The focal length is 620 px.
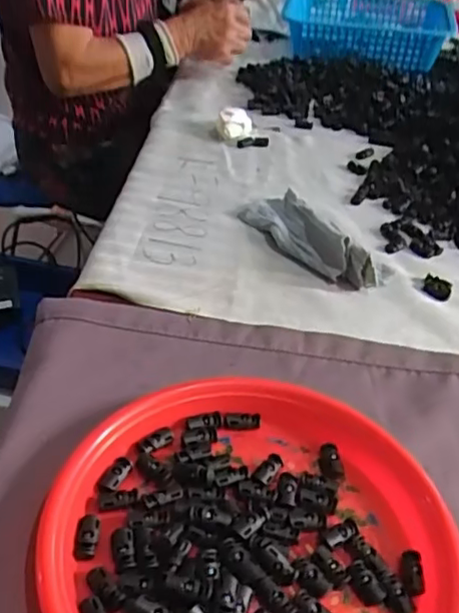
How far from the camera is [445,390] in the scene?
0.52 m

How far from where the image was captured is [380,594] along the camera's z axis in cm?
37.2

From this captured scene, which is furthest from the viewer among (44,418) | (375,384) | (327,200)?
(327,200)

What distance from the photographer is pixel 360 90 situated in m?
1.00

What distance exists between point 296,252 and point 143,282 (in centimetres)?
16.7

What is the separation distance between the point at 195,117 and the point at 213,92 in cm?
13.3

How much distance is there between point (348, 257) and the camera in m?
0.63

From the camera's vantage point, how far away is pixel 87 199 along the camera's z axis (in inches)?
43.70

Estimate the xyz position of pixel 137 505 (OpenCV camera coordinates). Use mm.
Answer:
(-62, 133, 404)

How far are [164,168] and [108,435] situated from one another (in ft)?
1.45

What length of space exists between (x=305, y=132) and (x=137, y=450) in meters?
0.64

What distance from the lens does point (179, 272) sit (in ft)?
2.06

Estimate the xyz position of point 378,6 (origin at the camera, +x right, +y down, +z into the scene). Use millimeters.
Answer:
(296, -596, 1274)

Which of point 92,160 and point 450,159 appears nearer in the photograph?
point 450,159

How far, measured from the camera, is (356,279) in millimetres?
631

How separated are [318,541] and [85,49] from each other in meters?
0.77

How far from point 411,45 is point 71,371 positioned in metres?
0.92

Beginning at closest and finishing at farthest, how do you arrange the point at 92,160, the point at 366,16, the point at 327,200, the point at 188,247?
1. the point at 188,247
2. the point at 327,200
3. the point at 92,160
4. the point at 366,16

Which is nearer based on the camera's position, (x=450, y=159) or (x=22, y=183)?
(x=450, y=159)

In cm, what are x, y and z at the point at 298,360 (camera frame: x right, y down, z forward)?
(6.0, 4.7, 53.7)

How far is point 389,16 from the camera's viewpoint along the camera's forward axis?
1.26 metres

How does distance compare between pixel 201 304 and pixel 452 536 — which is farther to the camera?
pixel 201 304

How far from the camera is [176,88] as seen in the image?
1031 millimetres
